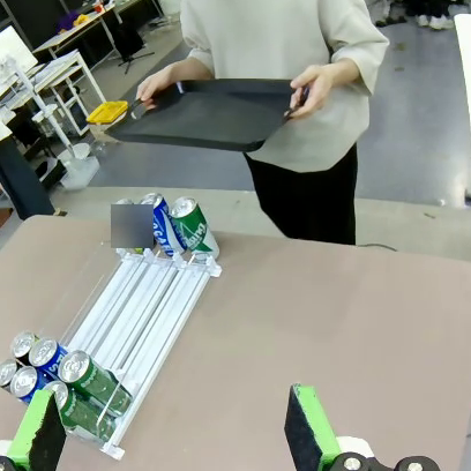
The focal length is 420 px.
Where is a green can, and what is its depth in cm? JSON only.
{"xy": [81, 372], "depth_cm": 55.2}
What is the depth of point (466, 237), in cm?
154.2
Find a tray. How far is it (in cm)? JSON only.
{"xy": [255, 114], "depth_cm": 71.3}
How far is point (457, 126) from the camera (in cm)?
197.5
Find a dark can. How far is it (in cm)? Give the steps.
Location: (45, 357)
Endpoints: (40, 370), (56, 341)
Size in pixels = sqrt((56 - 40)^2 + (370 - 341)^2) = 33 px
Actual size ≈ 4.9 cm
Depth = focal length * actual size / size in pixels = 420 * 4.9 / 33 = 62.4 cm
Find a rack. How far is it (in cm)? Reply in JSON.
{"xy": [129, 322], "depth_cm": 76.7}
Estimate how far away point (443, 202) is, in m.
1.71
